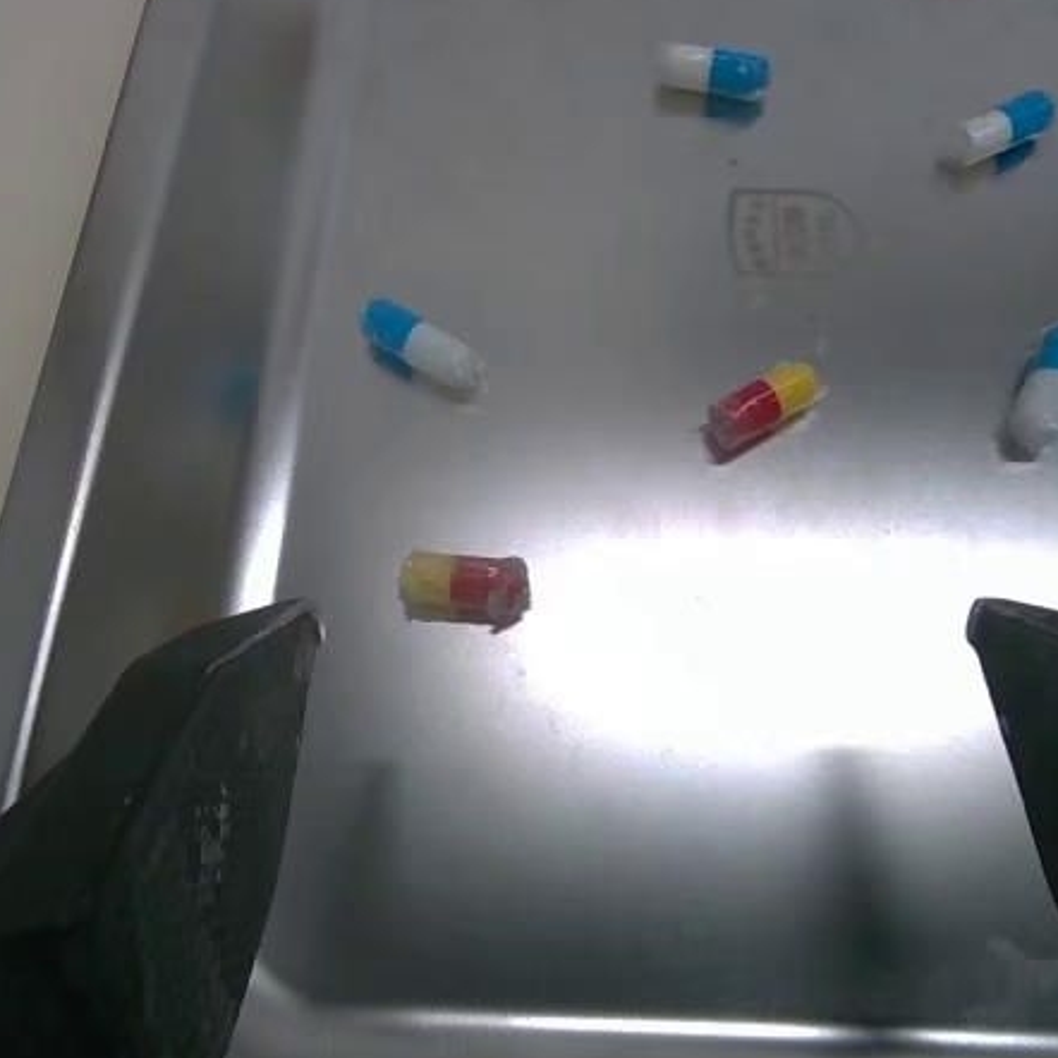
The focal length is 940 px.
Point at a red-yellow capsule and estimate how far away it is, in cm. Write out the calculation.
Location: (463, 585)
Opposite edges: (401, 586), (529, 596)
Size in the image = sqrt((529 - 401)^2 + (596 - 586)^2) = 128 px
Physical size ≈ 2.0 cm
Depth = focal length * physical size / size in the image = 940 * 2.0 / 128 = 14.7 cm
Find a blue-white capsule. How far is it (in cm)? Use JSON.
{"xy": [420, 343], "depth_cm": 15.5}
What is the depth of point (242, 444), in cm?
15.5
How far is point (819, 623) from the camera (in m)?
0.139
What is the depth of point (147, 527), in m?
0.140
